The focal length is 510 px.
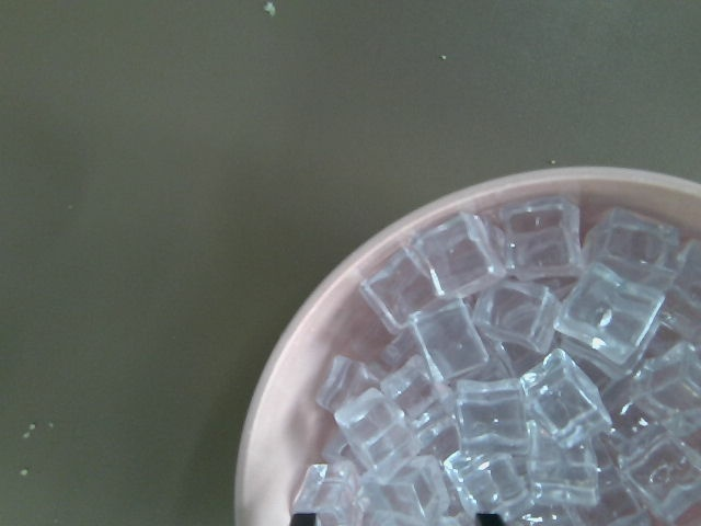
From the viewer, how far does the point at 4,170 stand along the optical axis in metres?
0.25

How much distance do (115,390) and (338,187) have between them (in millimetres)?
152

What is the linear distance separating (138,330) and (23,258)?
0.223ft

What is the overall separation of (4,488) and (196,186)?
187 mm

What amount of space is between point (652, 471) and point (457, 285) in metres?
0.11

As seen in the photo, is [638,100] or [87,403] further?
[87,403]

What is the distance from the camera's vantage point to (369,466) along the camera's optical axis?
0.618 ft

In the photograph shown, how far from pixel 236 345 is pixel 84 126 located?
130mm

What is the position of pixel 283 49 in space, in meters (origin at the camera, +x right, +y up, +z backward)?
(-0.032, 0.100, -0.239)

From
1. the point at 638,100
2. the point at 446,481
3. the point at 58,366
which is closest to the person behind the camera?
the point at 446,481

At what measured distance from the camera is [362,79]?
23.8 cm

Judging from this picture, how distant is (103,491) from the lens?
25.9cm

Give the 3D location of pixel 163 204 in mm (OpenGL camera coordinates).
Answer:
(-92, 28, -247)

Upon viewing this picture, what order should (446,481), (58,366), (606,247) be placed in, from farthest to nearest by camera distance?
1. (58,366)
2. (446,481)
3. (606,247)

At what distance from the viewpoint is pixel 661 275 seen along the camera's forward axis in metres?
0.17

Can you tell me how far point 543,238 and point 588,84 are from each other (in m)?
0.11

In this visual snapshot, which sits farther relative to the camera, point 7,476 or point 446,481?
point 7,476

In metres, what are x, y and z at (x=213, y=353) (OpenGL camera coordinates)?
(-0.069, -0.046, -0.251)

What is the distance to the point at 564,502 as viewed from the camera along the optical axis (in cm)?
18.7

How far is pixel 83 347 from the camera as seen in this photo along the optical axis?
0.834 feet

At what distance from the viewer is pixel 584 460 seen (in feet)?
0.60

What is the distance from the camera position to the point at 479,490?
0.19 meters

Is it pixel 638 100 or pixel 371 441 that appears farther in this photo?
pixel 638 100
